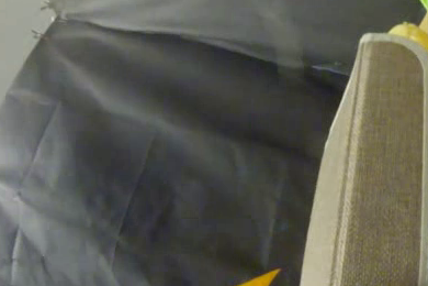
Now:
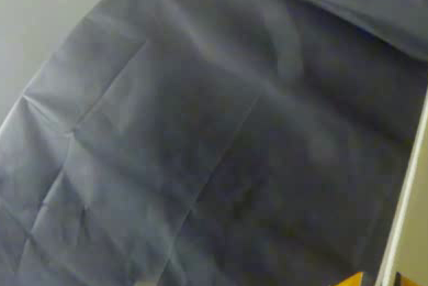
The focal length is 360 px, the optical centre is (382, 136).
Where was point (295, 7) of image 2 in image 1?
[174, 46]
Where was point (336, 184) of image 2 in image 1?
[231, 196]
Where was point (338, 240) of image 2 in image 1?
[247, 245]
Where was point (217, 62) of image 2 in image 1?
[116, 109]
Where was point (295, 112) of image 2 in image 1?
[185, 140]
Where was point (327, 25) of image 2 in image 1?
[202, 56]
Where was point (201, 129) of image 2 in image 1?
[113, 170]
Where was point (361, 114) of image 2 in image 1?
[242, 130]
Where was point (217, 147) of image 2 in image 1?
[129, 183]
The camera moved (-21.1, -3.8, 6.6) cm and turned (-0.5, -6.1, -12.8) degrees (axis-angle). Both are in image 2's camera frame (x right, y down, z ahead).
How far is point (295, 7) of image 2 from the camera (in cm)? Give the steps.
Match in image 1: (174, 46)
Lens distortion: too large to triangulate
Depth ≈ 95.9 cm
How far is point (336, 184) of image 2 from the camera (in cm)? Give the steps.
Match in image 1: (231, 196)
Lens distortion: too large to triangulate
Depth ≈ 81.1 cm
